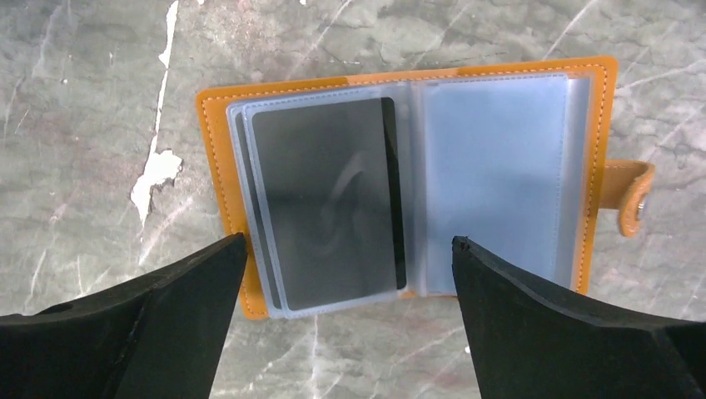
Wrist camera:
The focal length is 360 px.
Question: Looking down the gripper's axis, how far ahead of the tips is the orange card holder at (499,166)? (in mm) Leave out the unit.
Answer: 21

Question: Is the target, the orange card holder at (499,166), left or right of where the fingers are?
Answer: right

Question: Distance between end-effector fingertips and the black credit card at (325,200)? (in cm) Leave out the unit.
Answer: 2.0

